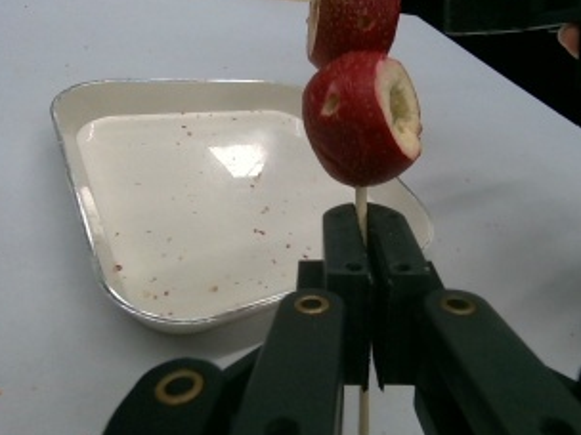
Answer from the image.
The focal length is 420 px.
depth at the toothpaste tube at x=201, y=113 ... not visible
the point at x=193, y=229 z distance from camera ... 181 millimeters
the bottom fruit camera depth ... 82 millimeters
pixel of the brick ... brick not visible
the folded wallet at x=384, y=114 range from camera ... not found
